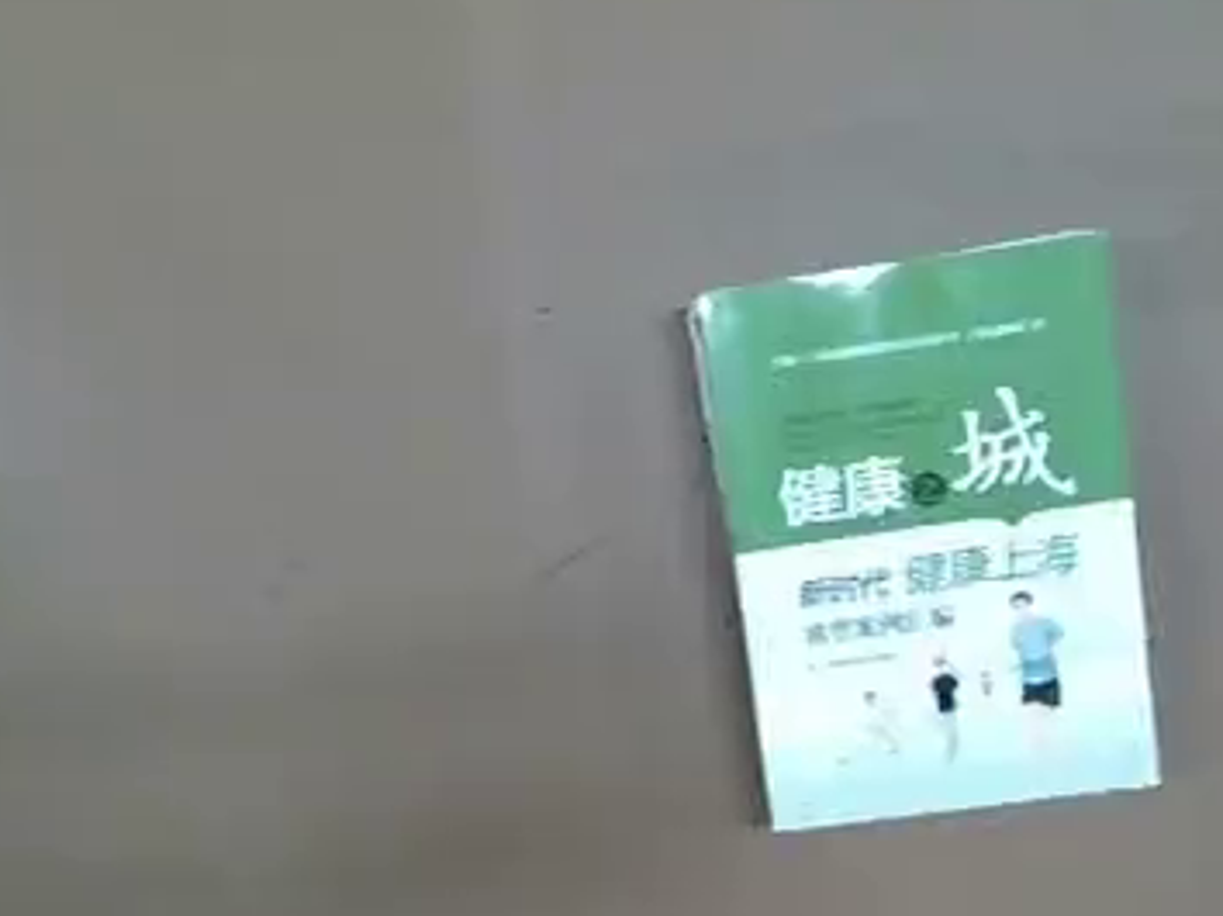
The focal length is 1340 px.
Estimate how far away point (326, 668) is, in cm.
63.5
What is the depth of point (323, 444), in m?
0.62
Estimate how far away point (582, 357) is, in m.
0.61
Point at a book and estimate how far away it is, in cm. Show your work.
Pixel: (920, 451)
Endpoints: (896, 264), (963, 806)
Size in pixels = sqrt((963 - 896)^2 + (806 - 264)^2) = 546 px
Real size: about 23.8 cm
Distance = focal length * real size / size in pixels = 1340 * 23.8 / 546 = 58.4 cm
